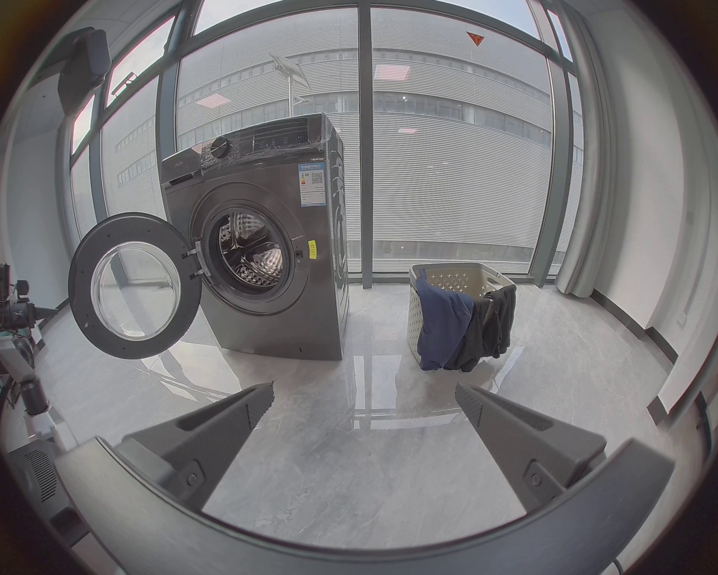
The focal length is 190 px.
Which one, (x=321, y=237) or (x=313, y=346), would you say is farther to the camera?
(x=313, y=346)

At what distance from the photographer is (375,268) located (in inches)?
56.10

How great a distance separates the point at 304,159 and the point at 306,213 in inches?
5.44

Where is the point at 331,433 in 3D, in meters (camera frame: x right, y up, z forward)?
(-0.086, -0.456, 0.513)

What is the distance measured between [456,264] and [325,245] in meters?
0.577

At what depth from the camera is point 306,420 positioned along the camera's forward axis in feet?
1.803

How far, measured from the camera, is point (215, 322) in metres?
0.703

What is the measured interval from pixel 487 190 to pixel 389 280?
3.146 feet

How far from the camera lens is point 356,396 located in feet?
2.079

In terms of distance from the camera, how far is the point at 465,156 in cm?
102.5

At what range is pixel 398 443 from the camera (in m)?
0.478

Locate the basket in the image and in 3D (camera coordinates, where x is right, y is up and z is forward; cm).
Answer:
(456,281), at (43.4, 2.5, 81.8)

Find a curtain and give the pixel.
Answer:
[599, 188]

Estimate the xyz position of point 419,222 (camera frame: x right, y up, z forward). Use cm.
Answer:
(41.3, 44.0, 126.2)

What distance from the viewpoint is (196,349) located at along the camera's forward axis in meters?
0.783

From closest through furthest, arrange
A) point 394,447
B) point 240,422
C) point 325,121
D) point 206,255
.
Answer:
point 240,422, point 325,121, point 394,447, point 206,255

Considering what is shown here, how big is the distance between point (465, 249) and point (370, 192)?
2.756ft

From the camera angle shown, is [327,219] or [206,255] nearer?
[327,219]

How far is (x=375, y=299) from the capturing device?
1.205 metres
